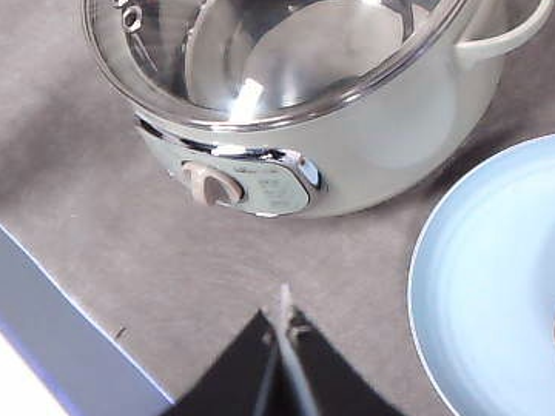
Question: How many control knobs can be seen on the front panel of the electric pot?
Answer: There is one control knob on the front panel.

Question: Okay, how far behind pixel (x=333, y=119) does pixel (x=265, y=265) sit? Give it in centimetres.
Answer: 11.9 cm

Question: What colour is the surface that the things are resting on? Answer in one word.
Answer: Grey

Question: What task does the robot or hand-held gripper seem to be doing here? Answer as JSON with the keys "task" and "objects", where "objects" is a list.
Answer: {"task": "working with cookware and tableware", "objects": ["electric pot", "plate"]}

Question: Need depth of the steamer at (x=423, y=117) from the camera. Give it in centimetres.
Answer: 37.9 cm

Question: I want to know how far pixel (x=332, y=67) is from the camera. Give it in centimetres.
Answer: 48.5 cm

